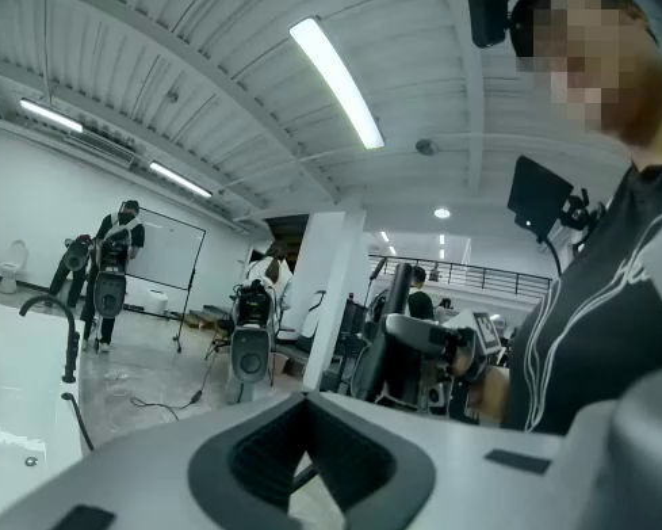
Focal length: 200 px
* **the spot at pixel (302, 106) camera range:** 1.65 meters
* **the spot at pixel (286, 374) distance to camera:** 2.36 meters
* **lens-to-spot at pixel (272, 263) distance:** 1.52 meters
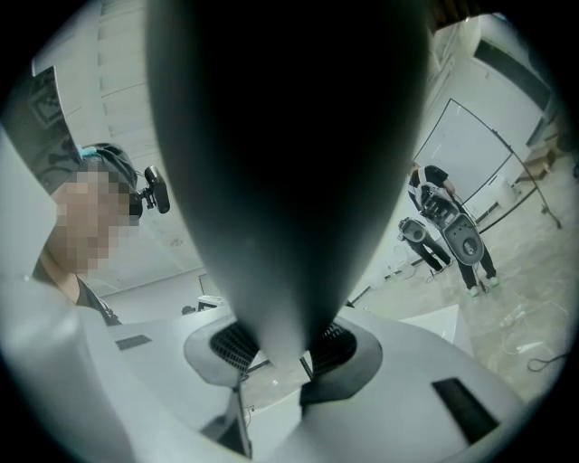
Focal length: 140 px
* **the spot at pixel (359, 303) camera range:** 2.98 meters
* **the spot at pixel (202, 290) distance to camera:** 2.64 meters
* **lens-to-spot at pixel (185, 302) distance:** 2.37 meters
